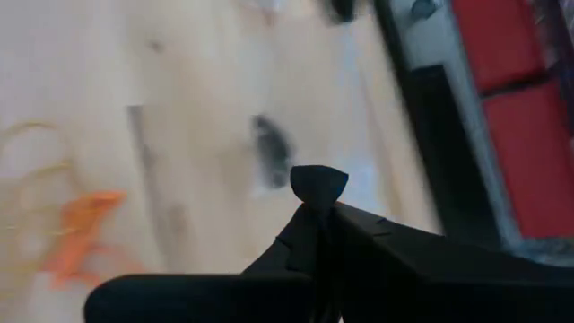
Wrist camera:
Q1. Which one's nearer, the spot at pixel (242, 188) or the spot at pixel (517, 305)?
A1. the spot at pixel (517, 305)

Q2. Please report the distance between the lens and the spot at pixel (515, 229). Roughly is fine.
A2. around 1.08 meters

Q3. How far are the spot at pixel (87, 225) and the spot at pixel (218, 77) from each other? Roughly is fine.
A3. around 0.18 meters

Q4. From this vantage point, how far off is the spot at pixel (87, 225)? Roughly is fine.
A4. around 0.23 meters

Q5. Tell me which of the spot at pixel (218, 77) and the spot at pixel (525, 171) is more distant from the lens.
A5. the spot at pixel (525, 171)

